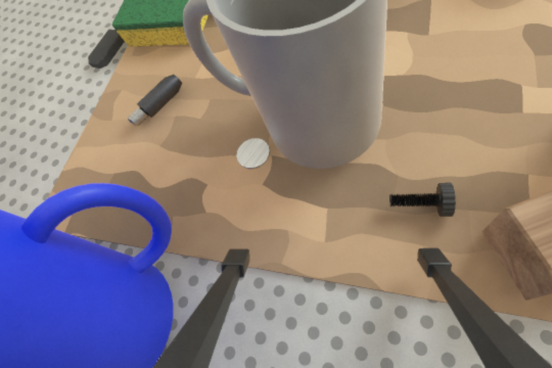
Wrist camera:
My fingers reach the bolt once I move 0.061 m to the right, 0.024 m up and 0.022 m forward.
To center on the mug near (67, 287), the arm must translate left.
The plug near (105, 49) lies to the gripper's left.
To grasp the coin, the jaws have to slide left.
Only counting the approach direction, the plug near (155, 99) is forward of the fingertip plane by 0.109 m.
